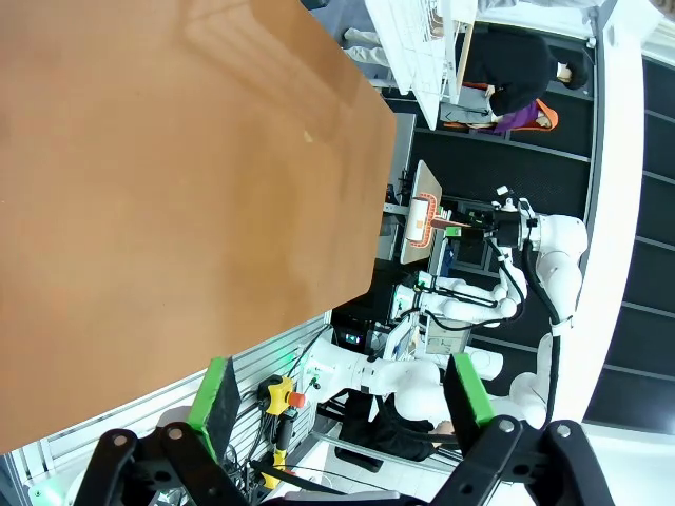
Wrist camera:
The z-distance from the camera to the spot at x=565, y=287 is 750 millimetres.
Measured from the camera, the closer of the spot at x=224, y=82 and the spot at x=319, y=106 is the spot at x=224, y=82.
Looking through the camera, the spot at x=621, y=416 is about 3161 millimetres away.
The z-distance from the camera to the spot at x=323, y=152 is 742 millimetres.
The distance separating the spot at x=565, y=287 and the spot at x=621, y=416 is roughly 3981 millimetres.
